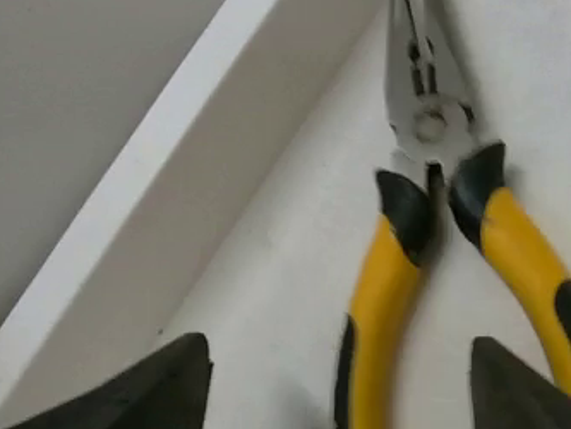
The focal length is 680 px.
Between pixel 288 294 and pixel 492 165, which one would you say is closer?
pixel 492 165

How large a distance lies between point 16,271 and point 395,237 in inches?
18.36

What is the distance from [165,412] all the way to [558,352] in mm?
86

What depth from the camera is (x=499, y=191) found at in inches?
6.38

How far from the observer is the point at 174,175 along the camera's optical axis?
0.597 ft

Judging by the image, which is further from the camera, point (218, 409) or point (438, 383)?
point (218, 409)

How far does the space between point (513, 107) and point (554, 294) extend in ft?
0.185

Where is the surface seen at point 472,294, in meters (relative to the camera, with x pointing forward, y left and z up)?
(0.165, -0.047, -0.020)

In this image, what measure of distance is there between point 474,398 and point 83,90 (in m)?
0.445

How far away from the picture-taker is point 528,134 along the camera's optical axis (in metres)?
0.173

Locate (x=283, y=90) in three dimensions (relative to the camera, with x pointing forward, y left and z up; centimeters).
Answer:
(19.4, 0.0, 3.5)

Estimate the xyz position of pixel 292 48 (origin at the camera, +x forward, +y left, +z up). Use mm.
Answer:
(191, -2, 45)

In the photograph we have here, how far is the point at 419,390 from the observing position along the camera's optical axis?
16.3cm

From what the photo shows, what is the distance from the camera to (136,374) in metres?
0.117

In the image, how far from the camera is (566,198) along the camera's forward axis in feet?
0.534

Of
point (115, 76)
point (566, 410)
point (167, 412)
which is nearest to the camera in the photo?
point (566, 410)

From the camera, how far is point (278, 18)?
18.3 cm

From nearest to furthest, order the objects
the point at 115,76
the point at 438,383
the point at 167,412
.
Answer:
the point at 167,412 < the point at 438,383 < the point at 115,76

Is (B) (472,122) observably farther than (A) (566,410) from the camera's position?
Yes

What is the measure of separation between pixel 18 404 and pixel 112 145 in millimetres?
403

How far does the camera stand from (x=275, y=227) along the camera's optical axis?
0.655 feet

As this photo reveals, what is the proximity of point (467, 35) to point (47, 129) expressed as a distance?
0.398 metres

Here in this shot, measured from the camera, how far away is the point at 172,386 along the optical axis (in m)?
0.125
